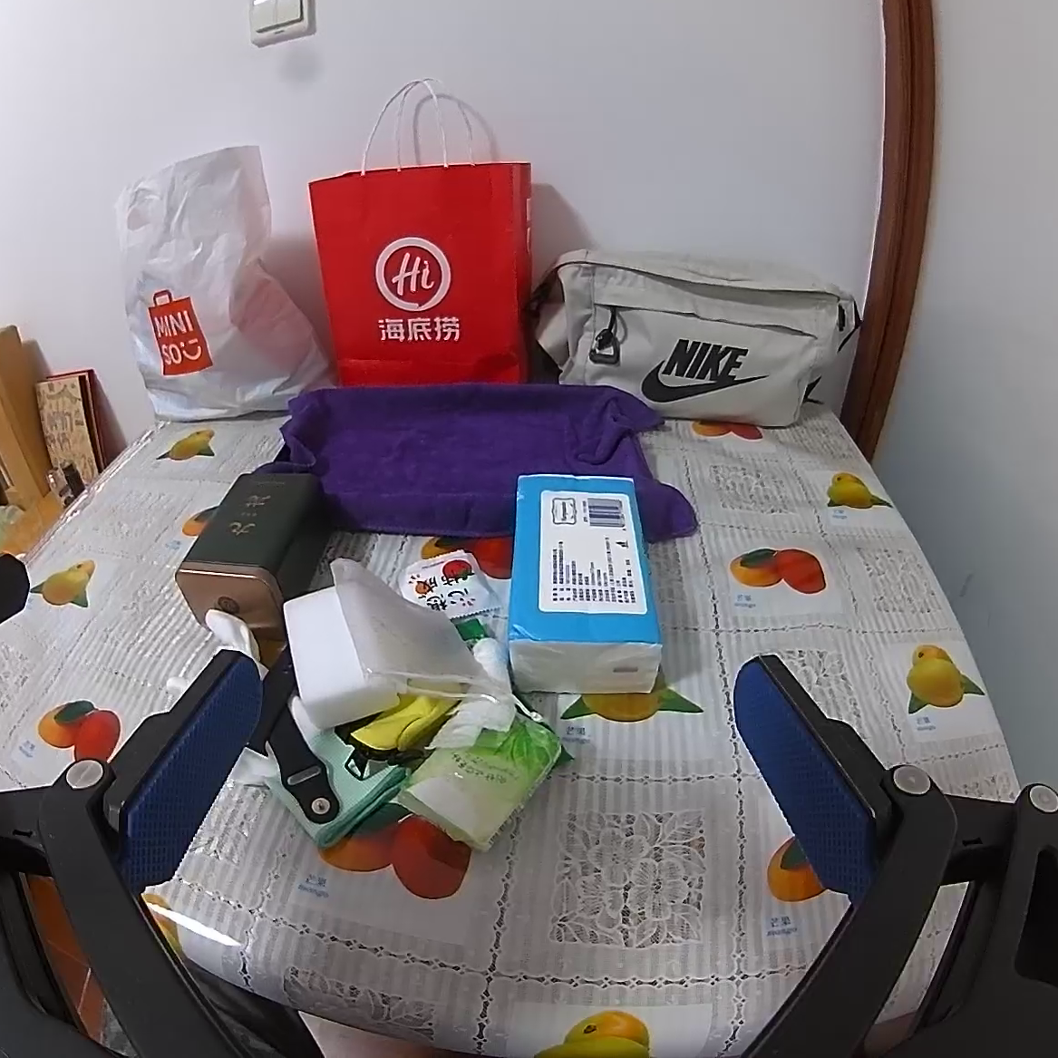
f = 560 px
Prompt: If you could just squeeze the Nike bag at (705, 339) through an opening, would the blue tissue pack make it through that same opening?
Response: yes

Prompt: If one were laid flat on top of the other, which could end up completely hidden from above, the Nike bag at (705, 339) or the blue tissue pack?
Response: the blue tissue pack

